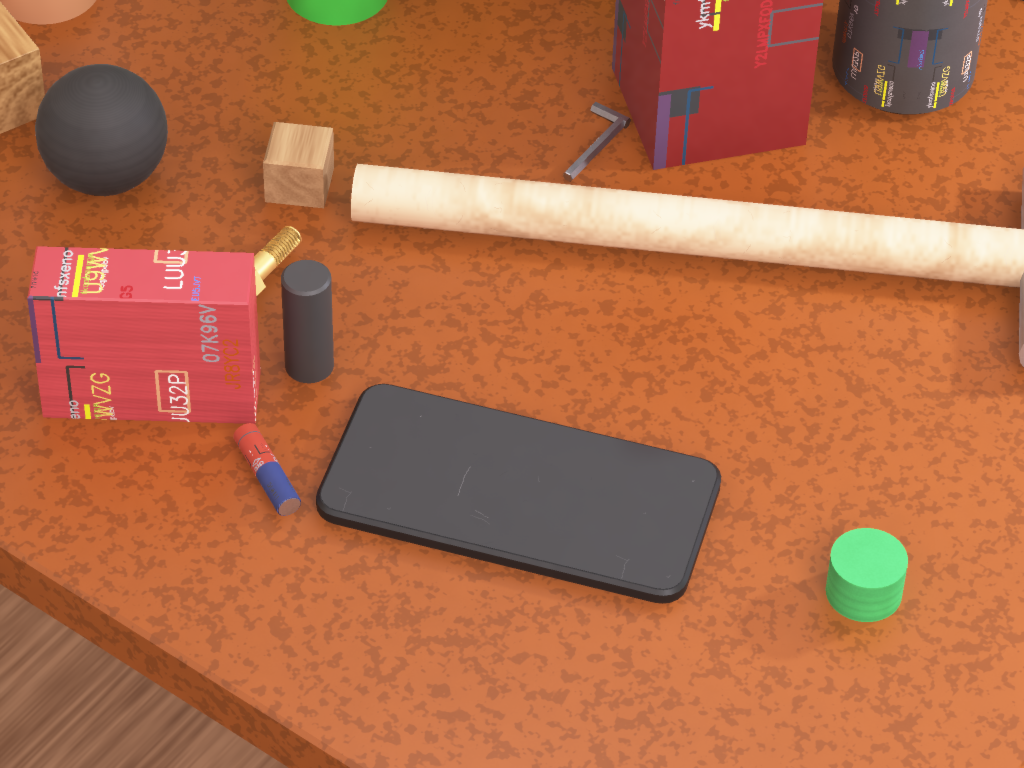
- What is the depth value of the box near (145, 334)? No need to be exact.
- Around 4 feet.
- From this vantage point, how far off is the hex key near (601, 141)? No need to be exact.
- Maybe 5 feet.
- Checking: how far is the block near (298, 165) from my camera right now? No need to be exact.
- That's 5 feet.
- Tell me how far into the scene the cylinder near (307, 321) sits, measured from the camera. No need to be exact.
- Depth: 4 feet.
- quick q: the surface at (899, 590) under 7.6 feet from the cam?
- Yes
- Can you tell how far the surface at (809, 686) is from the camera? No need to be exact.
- The depth is 4 feet.
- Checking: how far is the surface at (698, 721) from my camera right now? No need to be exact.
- It's roughly 4 feet from the lens.
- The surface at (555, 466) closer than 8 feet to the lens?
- Yes
